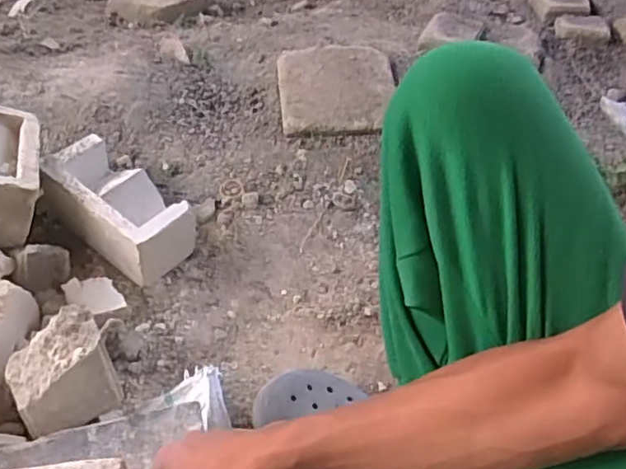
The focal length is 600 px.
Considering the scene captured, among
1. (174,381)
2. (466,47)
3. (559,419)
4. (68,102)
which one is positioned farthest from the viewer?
(68,102)

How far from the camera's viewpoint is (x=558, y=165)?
41.6cm

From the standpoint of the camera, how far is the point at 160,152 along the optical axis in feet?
3.174

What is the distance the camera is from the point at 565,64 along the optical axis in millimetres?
1175

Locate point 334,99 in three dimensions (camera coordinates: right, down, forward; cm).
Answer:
(3.5, -22.8, 101.4)

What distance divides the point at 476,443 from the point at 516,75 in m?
0.252

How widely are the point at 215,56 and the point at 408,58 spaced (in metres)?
0.373

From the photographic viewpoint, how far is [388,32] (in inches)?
49.26

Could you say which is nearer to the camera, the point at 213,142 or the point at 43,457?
the point at 43,457

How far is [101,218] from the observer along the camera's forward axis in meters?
0.771

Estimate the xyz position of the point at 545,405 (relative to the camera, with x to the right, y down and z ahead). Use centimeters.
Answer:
(14.8, 10.8, 38.2)

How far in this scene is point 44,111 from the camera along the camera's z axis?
97.9 cm

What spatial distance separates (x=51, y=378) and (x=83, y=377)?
3.3 cm

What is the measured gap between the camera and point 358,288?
0.844 meters

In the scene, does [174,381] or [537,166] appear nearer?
[537,166]

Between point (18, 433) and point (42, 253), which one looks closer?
point (18, 433)

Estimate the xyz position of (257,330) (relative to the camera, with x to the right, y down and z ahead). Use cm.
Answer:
(-7.5, 12.8, 80.3)

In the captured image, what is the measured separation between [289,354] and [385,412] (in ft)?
1.225

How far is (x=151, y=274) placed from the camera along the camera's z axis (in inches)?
33.05

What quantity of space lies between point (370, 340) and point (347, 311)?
0.054 meters

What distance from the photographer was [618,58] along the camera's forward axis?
119.6 cm

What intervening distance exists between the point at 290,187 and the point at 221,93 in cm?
27.1

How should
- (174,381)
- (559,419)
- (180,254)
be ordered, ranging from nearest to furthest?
(559,419) → (174,381) → (180,254)
